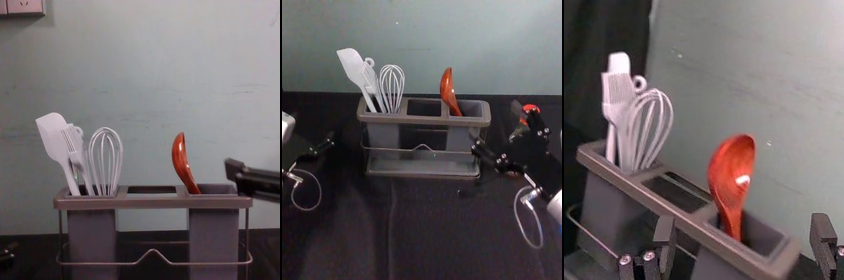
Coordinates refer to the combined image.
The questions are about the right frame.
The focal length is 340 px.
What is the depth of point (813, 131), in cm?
81.1
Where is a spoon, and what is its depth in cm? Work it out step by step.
Position in the image: (731, 181)
Endpoints: (721, 222), (735, 136)
Size in the image = √((735 - 721)² + (222 - 136)²) = 87 px
Physical size ≈ 8.1 cm
Depth = focal length · physical size / size in the image = 340 · 8.1 / 87 = 31.7 cm
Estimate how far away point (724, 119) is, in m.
0.920
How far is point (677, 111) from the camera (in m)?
0.987
